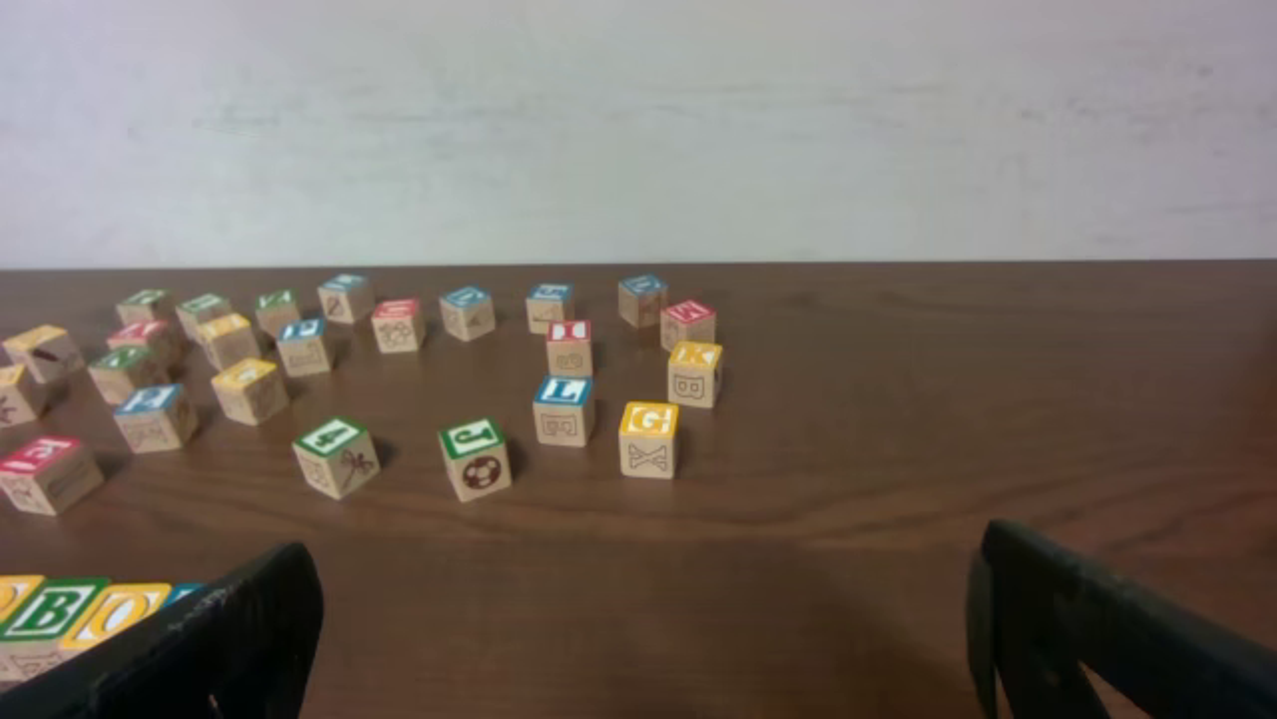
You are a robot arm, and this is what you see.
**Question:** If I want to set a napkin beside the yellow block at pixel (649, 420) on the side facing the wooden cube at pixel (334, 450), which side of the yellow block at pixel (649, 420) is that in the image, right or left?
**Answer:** left

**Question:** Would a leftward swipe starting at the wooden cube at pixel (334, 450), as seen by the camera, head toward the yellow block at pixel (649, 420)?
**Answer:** no

